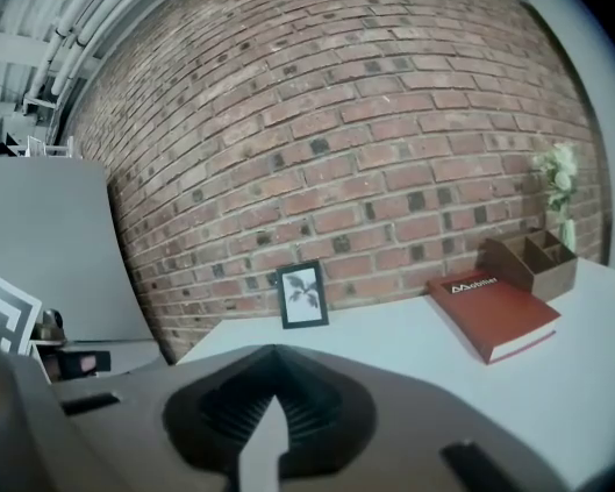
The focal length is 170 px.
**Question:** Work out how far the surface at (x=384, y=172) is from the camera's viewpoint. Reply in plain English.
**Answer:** 37.2 cm or so.

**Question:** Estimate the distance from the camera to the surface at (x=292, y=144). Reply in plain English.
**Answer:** 39.0 cm.

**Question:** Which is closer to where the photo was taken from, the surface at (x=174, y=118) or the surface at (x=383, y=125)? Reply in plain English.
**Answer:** The closer one is the surface at (x=383, y=125).

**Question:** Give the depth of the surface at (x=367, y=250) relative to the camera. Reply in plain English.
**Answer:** It's roughly 40.5 cm from the lens.

